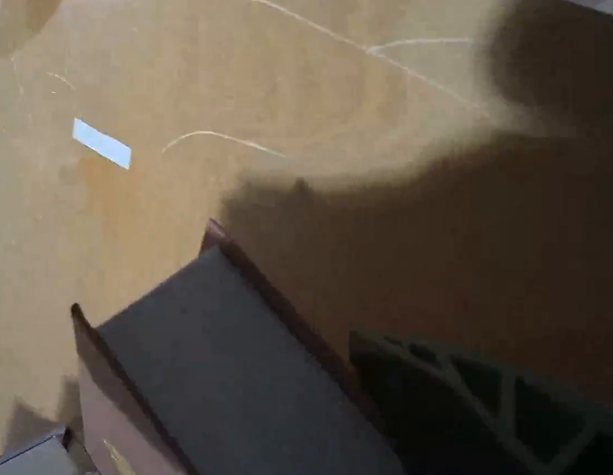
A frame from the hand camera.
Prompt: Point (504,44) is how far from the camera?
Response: 14.2 centimeters

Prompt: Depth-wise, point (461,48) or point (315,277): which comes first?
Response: point (461,48)

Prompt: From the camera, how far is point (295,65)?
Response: 17.4 centimeters

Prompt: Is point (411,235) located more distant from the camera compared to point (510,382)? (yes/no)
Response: yes

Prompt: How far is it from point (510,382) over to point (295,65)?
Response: 12.0 centimeters

